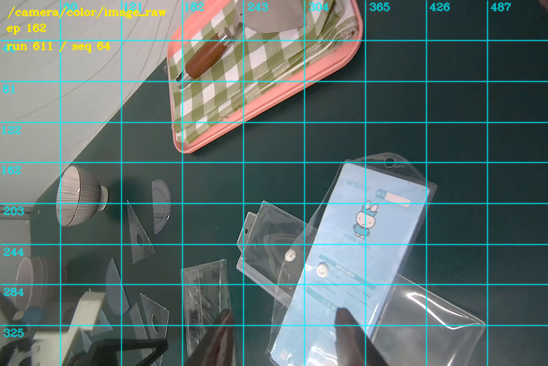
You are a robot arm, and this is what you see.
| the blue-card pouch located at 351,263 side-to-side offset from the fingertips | Right by 67 mm |
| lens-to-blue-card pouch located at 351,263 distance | 219 mm |
